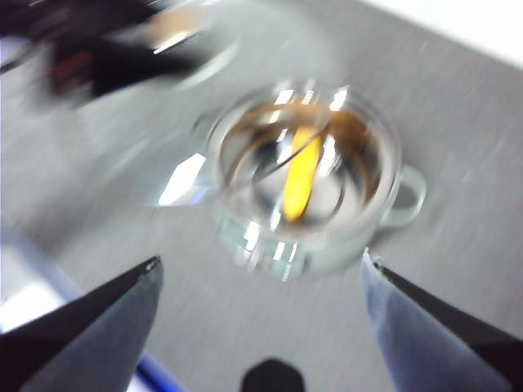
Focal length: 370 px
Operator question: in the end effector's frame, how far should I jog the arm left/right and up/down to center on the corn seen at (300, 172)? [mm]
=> To center the corn seen at (300, 172) on the tool axis, the gripper moves 44 mm to the right and 78 mm down.
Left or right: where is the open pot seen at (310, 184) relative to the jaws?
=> Right, no doubt.
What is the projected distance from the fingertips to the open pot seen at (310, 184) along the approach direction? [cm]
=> Roughly 35.4 cm.
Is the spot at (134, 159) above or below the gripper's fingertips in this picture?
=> The spot at (134, 159) appears above the gripper's fingertips in the picture.
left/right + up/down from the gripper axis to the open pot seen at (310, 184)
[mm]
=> You'd move 59 mm to the right and 96 mm down.
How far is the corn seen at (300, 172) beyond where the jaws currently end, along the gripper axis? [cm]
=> Something like 35.3 cm.
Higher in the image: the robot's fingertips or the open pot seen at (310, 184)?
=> In the image, the open pot seen at (310, 184) appears higher than the robot's fingertips.
